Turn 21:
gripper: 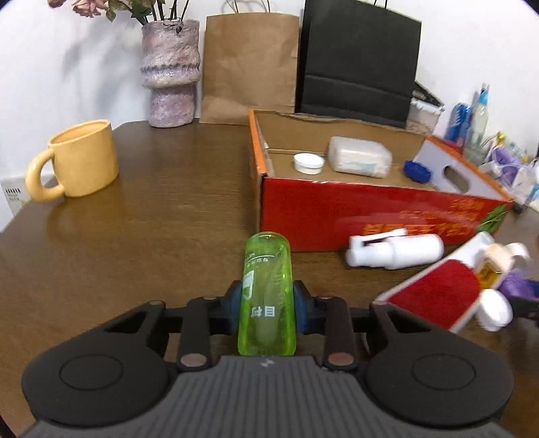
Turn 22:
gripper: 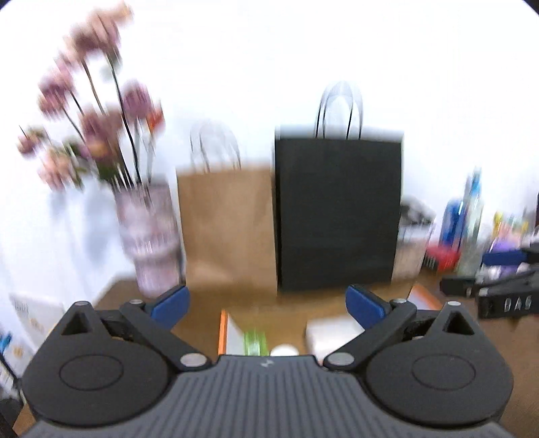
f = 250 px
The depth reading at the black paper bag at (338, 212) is 47.1 centimeters.
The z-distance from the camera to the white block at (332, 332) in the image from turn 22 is 34.1 centimeters.
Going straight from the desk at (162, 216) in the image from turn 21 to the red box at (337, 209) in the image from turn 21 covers 16.7 centimeters.
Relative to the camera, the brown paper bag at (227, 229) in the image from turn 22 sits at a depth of 51.5 centimeters.
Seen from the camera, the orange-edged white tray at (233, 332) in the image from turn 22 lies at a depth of 33.6 centimeters.
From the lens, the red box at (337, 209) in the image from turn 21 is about 18.3 centimeters away.
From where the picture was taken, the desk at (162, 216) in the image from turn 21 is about 23.7 centimeters away.
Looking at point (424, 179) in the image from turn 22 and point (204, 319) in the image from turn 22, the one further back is point (424, 179) in the image from turn 22.
